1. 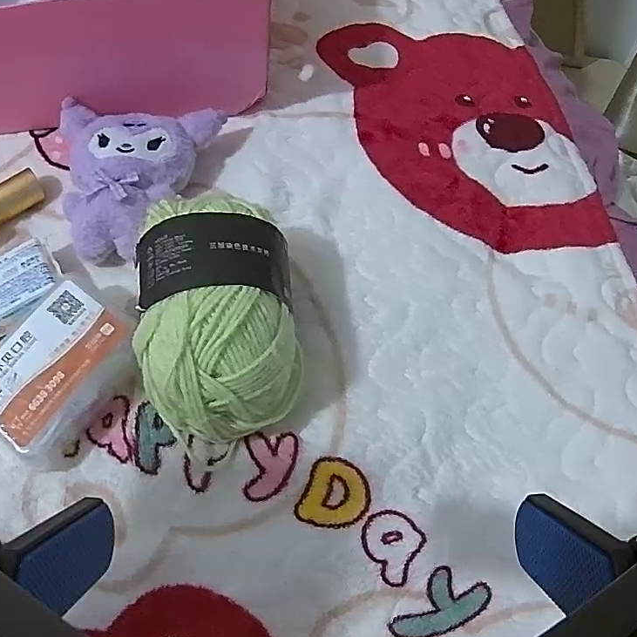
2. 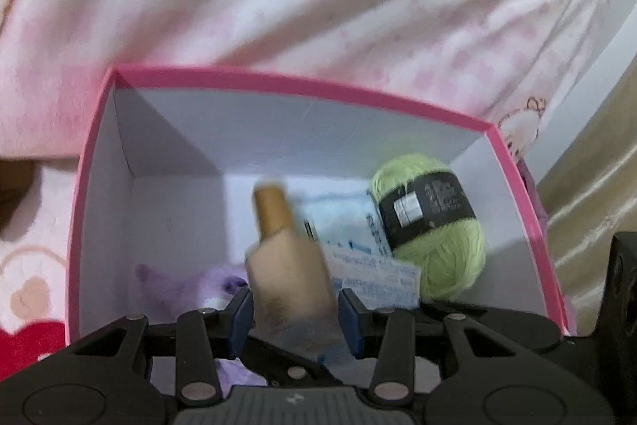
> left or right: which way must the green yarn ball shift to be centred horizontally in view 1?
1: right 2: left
1
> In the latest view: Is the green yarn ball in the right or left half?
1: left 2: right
2
